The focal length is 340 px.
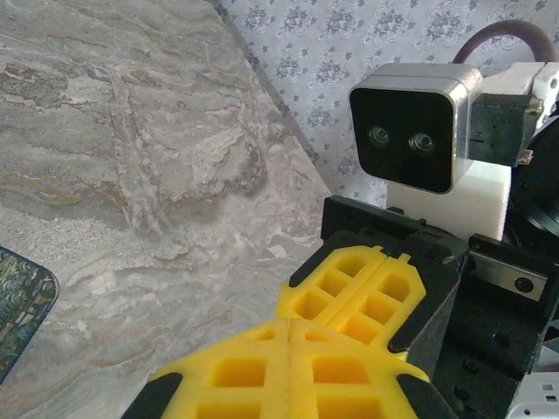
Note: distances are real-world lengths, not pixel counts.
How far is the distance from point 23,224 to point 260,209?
0.911ft

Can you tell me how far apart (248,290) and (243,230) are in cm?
7.7

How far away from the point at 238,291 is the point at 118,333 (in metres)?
0.139

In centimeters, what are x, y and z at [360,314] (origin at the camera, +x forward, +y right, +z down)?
(11.3, 2.5, 3.5)

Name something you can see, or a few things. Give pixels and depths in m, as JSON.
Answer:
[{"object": "table", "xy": [131, 131], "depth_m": 0.375}]

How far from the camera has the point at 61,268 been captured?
0.268m

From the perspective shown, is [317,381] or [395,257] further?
[395,257]

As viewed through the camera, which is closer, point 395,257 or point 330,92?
point 395,257

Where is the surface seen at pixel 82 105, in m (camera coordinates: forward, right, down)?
(0.343, -0.204, -0.106)

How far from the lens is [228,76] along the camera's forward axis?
56.6 cm

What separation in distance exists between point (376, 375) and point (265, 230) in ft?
1.341

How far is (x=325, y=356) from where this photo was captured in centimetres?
7.0

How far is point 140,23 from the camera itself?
46.1 cm

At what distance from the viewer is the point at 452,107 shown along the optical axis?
10.7 cm

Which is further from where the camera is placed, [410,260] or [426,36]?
[426,36]

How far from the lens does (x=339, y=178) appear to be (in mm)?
715

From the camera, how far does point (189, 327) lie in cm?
32.7

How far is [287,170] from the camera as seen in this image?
577mm
